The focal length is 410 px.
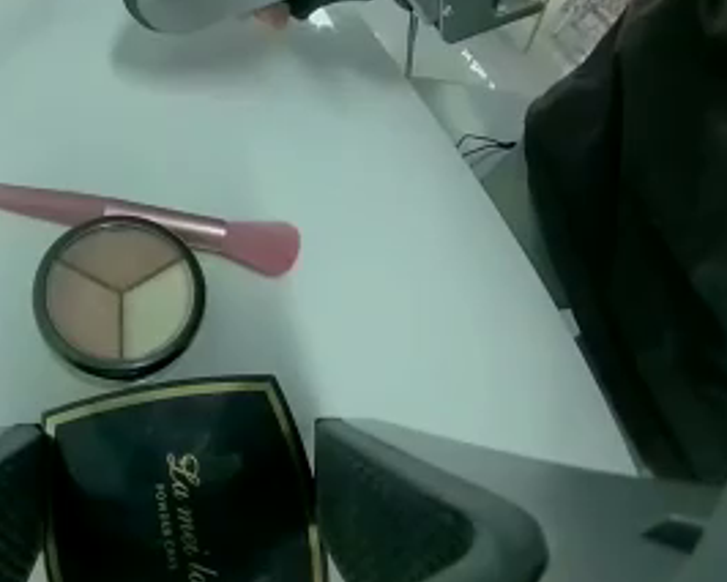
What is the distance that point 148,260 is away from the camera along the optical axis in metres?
0.104

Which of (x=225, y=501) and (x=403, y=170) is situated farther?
(x=403, y=170)

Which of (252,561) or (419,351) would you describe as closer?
(252,561)

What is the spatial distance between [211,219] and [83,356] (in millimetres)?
64

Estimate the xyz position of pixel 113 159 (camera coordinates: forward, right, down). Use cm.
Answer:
(12.6, -8.8, -4.8)

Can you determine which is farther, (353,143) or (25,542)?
(353,143)

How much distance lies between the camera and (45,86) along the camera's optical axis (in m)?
0.121

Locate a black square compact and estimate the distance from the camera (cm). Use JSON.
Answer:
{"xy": [184, 515], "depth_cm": 8.4}

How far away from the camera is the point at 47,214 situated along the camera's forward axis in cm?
10.4

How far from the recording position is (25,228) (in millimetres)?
101

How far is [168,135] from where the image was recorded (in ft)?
0.467

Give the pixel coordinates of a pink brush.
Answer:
(189, 228)

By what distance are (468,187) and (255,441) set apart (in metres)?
0.169

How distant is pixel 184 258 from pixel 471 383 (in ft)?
0.382

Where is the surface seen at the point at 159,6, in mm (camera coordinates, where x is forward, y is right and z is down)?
(108, -61, -97)

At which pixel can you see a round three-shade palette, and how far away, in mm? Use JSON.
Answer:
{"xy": [121, 296], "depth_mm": 97}

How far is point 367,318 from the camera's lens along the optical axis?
15.5 centimetres

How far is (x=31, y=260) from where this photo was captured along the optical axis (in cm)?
9.9

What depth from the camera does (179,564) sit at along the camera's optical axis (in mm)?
80
